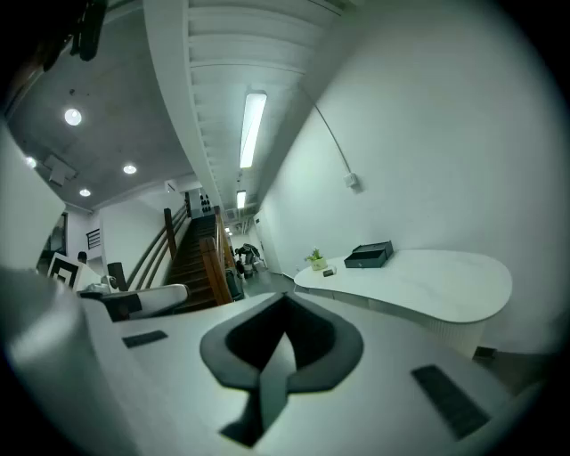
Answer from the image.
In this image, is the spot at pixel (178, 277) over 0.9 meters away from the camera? Yes
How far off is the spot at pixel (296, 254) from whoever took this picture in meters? Around 2.34 meters
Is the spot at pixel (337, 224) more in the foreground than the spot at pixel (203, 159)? Yes
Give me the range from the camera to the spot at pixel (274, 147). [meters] Around 2.05 meters
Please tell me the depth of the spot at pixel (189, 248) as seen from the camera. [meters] Around 3.13 meters
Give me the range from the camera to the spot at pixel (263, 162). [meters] Around 2.52 meters
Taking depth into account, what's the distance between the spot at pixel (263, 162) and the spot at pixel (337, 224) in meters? Around 2.03 meters
